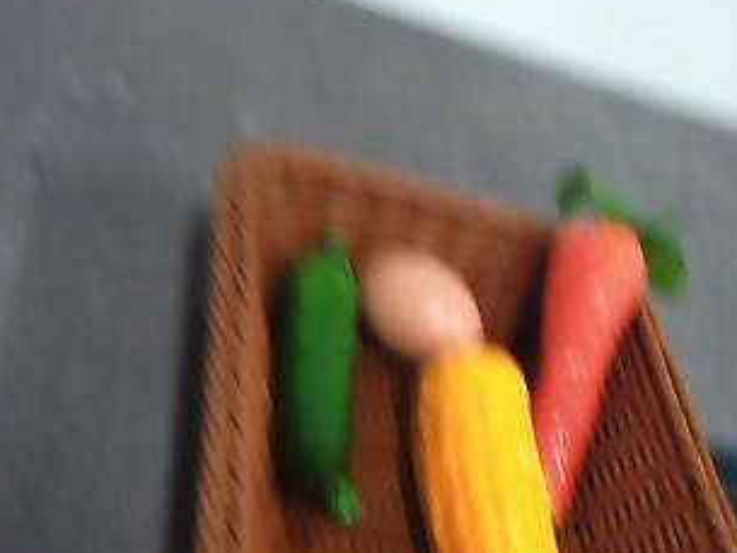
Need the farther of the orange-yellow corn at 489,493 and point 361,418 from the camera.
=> Point 361,418
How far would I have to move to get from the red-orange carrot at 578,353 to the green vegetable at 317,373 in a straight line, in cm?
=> 11.1 cm
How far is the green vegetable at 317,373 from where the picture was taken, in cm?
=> 40.8 cm
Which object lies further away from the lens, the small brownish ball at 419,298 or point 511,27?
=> Point 511,27
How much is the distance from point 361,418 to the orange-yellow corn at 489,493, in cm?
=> 8.4 cm
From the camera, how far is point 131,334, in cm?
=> 44.2 cm
